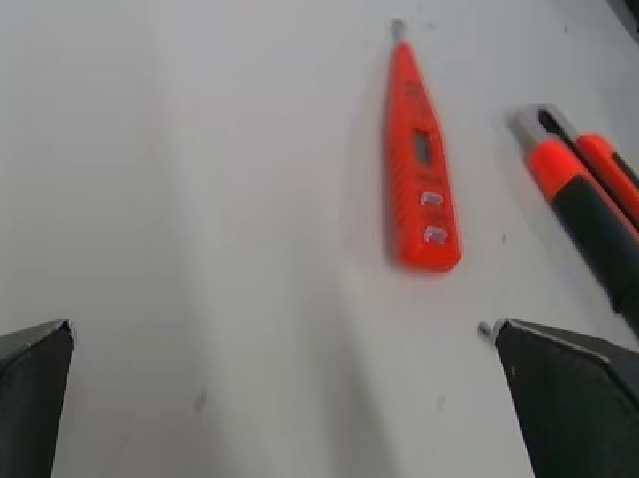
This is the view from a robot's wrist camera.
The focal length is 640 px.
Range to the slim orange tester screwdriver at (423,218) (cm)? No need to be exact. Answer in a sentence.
It's roughly 16 cm from the lens.

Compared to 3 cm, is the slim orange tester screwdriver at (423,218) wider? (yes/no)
no

